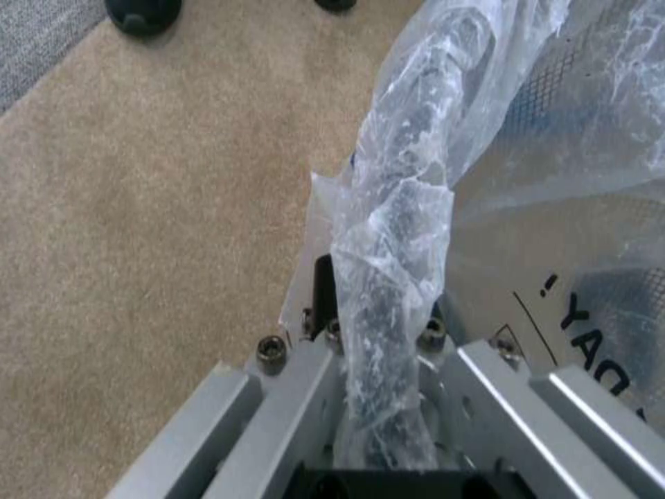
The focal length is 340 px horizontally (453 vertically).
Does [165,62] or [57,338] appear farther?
[165,62]

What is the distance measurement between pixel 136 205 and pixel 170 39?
205mm

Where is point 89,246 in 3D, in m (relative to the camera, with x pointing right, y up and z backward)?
(-0.254, 0.005, -0.349)

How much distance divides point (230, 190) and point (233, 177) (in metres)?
0.01

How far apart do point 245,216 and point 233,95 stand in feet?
0.47

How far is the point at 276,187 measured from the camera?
0.43 m

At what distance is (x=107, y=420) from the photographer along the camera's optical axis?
0.990 feet

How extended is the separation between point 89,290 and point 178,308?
0.283 ft

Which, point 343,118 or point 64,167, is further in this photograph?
point 343,118

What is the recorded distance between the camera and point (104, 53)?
1.426ft

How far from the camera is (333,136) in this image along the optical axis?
479 millimetres

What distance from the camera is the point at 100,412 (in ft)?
0.99

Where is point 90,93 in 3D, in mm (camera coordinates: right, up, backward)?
(-297, 147, -410)

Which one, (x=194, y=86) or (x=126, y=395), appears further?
(x=194, y=86)

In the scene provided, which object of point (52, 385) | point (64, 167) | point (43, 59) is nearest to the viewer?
point (52, 385)

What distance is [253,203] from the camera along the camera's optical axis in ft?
1.35

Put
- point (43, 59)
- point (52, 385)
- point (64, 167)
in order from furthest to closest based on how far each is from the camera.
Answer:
1. point (43, 59)
2. point (64, 167)
3. point (52, 385)

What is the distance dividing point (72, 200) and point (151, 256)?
3.83 inches

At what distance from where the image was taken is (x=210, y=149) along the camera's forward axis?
1.389ft

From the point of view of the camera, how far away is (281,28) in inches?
20.79

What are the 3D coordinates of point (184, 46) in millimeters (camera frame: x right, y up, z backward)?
(-208, 217, -471)

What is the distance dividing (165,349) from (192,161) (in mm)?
175

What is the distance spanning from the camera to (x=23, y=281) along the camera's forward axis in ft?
1.06
